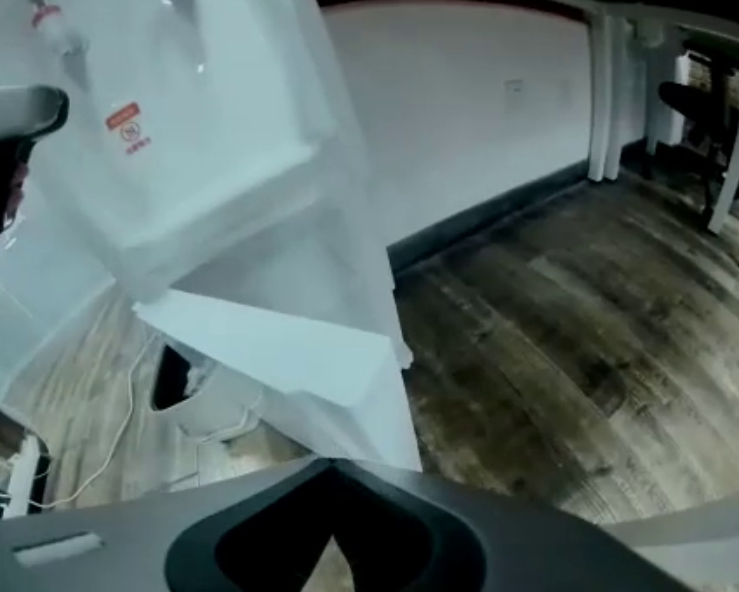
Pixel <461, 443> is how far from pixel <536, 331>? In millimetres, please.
Around 271 mm.
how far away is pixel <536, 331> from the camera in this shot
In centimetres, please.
Around 49.3 cm.
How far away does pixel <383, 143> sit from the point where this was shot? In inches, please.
Around 20.7 in.
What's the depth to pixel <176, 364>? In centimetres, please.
Around 47.2 cm.
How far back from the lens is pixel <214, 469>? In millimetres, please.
Around 424 mm.
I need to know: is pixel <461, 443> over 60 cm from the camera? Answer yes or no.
No.
